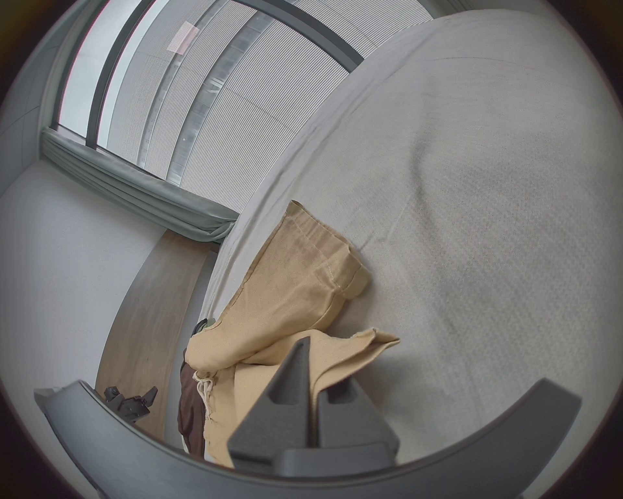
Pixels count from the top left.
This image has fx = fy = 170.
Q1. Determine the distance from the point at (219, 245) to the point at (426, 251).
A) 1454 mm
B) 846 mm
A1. A)

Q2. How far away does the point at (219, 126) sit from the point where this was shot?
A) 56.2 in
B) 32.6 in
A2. B)

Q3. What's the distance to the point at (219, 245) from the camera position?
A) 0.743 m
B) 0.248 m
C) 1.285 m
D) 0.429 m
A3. C)

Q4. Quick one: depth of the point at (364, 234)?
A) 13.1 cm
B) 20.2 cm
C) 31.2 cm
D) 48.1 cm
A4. A)

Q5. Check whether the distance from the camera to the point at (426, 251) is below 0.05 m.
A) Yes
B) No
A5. B)

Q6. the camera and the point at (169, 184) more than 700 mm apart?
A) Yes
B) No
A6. A)

